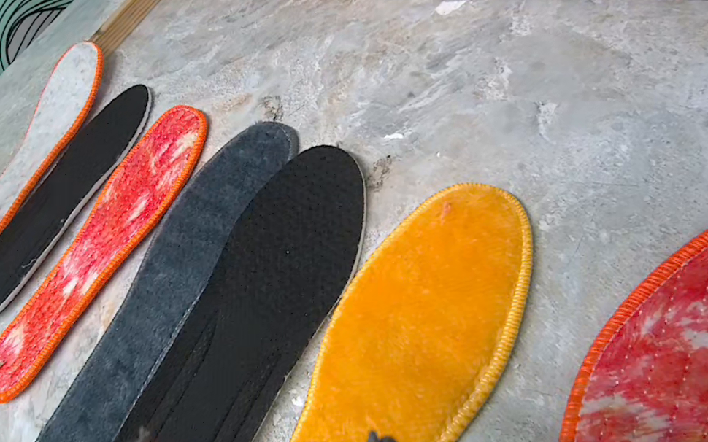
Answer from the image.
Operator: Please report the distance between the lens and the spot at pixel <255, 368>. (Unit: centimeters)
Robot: Seen from the camera, the spot at pixel <255, 368> lies at a depth of 24.8 cm.
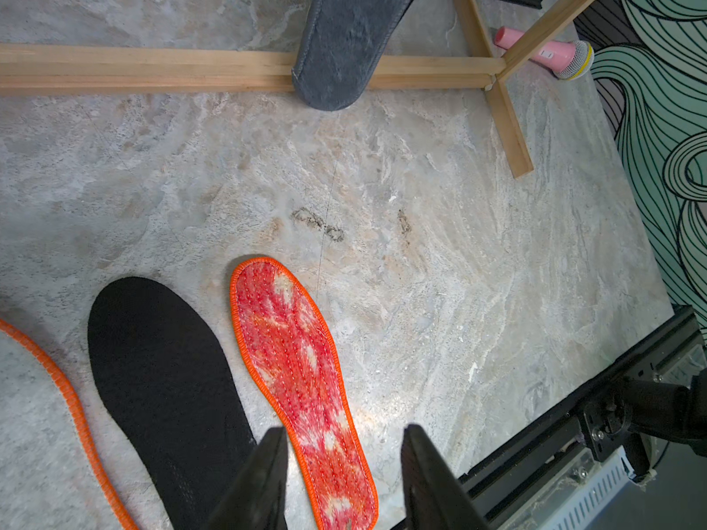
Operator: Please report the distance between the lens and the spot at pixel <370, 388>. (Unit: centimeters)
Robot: Seen from the camera, the spot at pixel <370, 388> lies at a depth of 28.5 cm.
